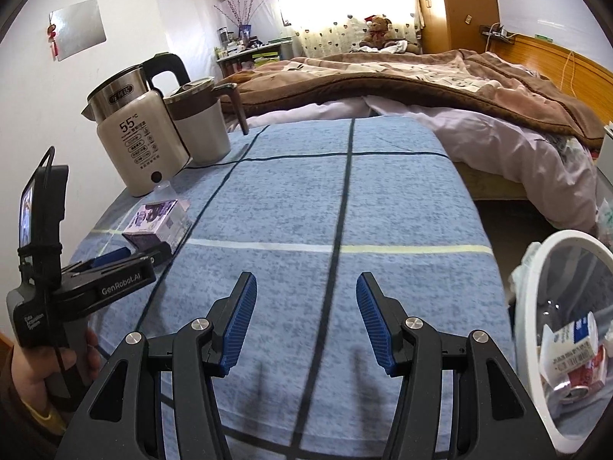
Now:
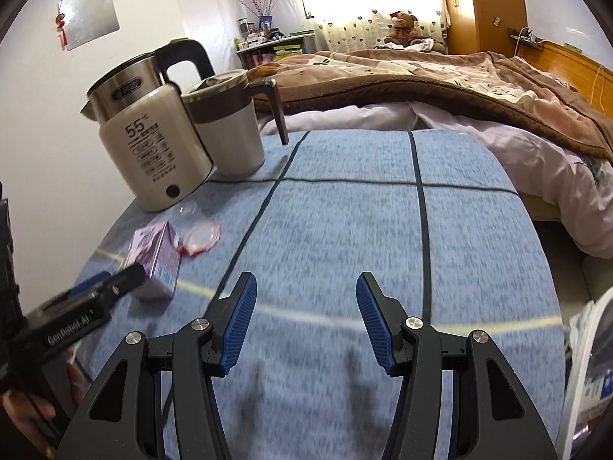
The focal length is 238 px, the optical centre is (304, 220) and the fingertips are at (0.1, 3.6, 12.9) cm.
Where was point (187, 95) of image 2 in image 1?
[168, 98]
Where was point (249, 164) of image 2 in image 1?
[217, 153]
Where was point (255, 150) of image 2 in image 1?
[222, 141]
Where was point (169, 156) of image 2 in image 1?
[154, 148]
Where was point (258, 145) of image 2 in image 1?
[225, 138]
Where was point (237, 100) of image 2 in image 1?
[206, 100]
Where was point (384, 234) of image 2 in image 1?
[312, 188]
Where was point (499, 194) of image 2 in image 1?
[424, 156]
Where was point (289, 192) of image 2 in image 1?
[245, 168]
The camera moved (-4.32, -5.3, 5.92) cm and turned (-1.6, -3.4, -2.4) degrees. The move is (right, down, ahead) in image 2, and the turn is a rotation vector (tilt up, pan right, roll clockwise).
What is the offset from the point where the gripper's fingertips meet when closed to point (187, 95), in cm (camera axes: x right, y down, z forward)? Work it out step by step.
Same point in image 1: (168, 98)
Lens distortion: too large to triangulate
Depth by eye ≈ 22.4 cm
Right of the camera ≈ -13.6 cm
Down from the camera ≈ -14.5 cm
From the fingertips = (right, down, depth) − fingertips = (-13.6, -14.5, 22.4) − (0.1, 3.6, 12.9) = (-13.7, -18.1, 9.5) cm
Between the fingers? no
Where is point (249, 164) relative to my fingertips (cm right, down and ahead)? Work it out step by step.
Same point in image 1: (217, 153)
Lens distortion: too large to triangulate
Depth by eye ≈ 30.6 cm
Right of the camera ≈ -7.4 cm
Down from the camera ≈ -7.4 cm
From the fingertips = (right, down, depth) − fingertips = (-7.4, -7.4, 30.6) − (0.1, 3.6, 12.9) = (-7.5, -11.0, 17.7) cm
Between the fingers? no
